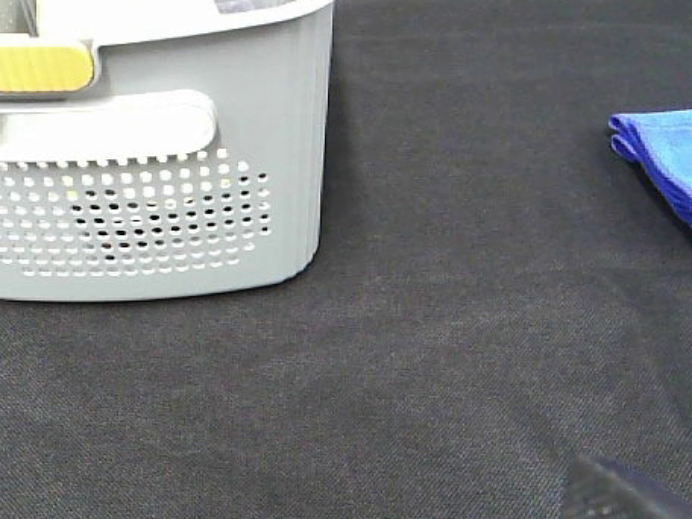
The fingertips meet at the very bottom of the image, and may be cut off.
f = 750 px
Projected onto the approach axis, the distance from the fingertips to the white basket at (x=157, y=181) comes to 30 centimeters.
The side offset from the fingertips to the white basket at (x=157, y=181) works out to 5 centimeters left.
